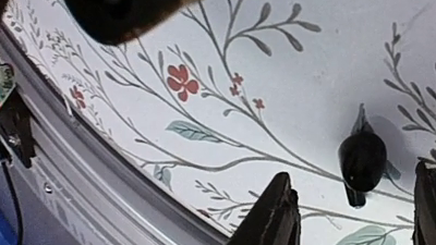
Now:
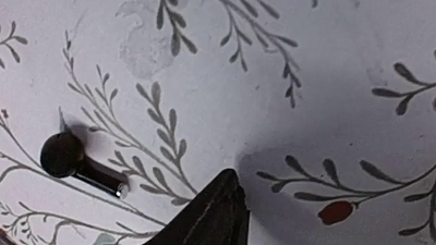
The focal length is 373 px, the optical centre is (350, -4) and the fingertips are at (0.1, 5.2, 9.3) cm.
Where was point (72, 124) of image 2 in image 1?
[375, 122]
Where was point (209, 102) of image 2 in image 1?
out of view
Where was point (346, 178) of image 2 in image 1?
out of view
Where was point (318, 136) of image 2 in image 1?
out of view
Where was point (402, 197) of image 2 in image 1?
out of view
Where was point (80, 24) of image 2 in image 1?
[418, 18]
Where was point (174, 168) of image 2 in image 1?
out of view
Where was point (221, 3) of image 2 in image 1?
out of view
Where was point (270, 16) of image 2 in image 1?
out of view
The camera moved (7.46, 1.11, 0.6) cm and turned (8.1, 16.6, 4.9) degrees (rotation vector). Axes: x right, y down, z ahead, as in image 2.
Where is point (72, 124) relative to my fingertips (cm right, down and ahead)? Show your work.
Match in image 1: (375, 122)
Lens distortion: too large to triangulate
Depth by eye ~ 9.6 cm
Right of the camera ~ -9.3 cm
Down from the camera ~ 4.3 cm
From the fingertips = (right, down, depth) - fingertips = (-9.3, 4.3, 9.6) - (0.1, 5.2, 9.3) = (-9.4, -0.9, 0.3) cm
Is that point where the fingertips would close? no
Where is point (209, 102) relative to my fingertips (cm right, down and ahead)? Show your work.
Match in image 1: out of view, so can't triangulate
Depth by eye ~ 9.5 cm
Right of the camera ~ -3.9 cm
Down from the camera ~ 2.9 cm
From the fingertips = (right, down, depth) - fingertips = (-3.9, 2.9, 9.5) - (0.1, 5.2, 9.3) = (-4.0, -2.3, 0.2) cm
Is that point where the fingertips would close? no
